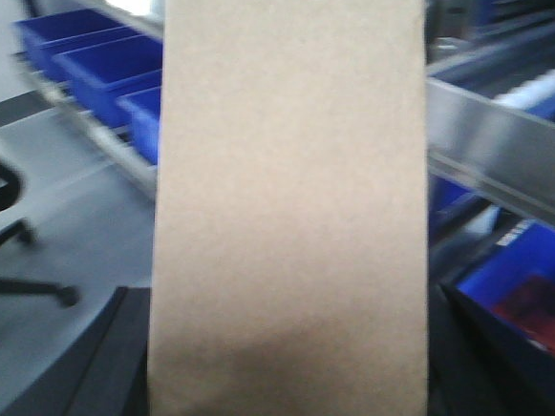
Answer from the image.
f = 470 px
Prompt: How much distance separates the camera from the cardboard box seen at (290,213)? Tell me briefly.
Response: Approximately 84 mm.

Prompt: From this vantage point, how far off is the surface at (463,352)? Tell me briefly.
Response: Around 86 mm.

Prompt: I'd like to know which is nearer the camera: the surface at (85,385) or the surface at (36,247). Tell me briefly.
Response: I'd say the surface at (85,385).

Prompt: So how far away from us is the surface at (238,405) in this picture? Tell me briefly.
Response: About 82 mm from the camera.

